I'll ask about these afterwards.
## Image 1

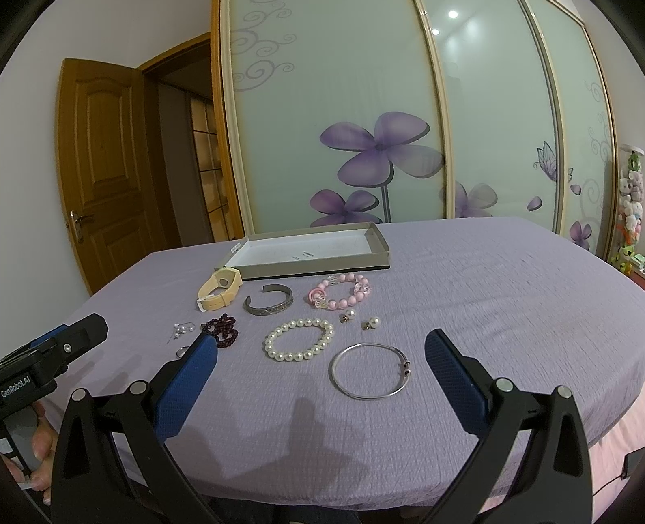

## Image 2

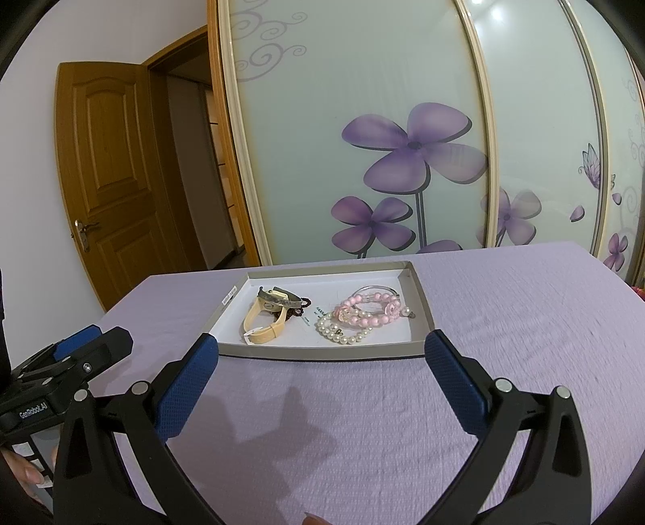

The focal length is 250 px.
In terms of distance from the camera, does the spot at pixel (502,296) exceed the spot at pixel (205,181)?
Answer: no
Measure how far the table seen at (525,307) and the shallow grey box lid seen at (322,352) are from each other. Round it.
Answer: 29 centimetres
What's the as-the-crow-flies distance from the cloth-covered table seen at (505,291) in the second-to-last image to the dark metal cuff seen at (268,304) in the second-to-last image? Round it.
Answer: 33 centimetres
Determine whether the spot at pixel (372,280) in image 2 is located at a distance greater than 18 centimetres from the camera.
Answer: yes
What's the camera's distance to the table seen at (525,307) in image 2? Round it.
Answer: 26 centimetres
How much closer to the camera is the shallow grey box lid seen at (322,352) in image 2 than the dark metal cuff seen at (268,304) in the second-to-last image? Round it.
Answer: 8 centimetres
